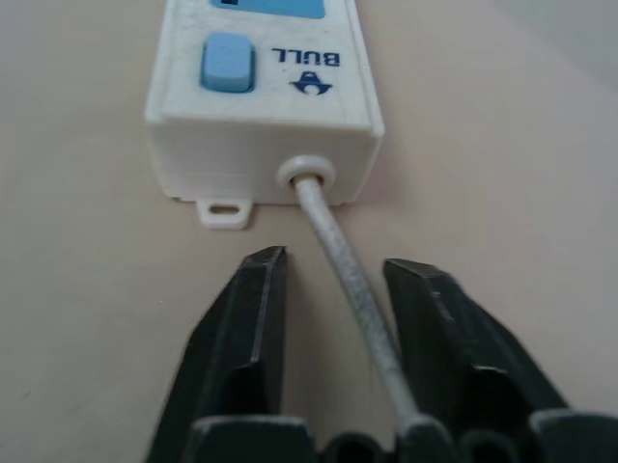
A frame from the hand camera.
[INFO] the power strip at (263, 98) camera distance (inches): 3.7
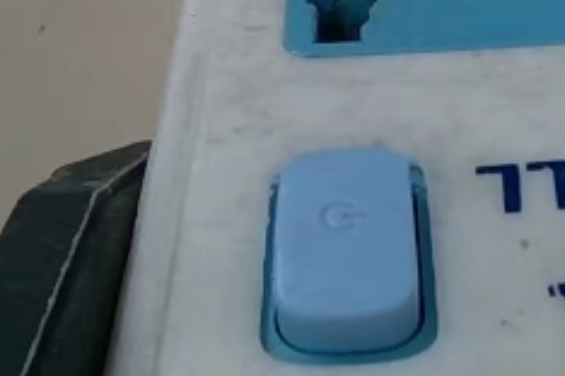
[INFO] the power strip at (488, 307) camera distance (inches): 2.7
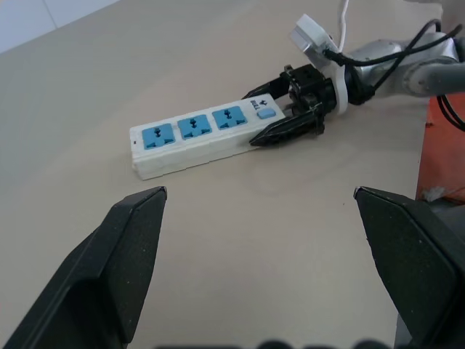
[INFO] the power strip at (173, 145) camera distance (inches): 11.8
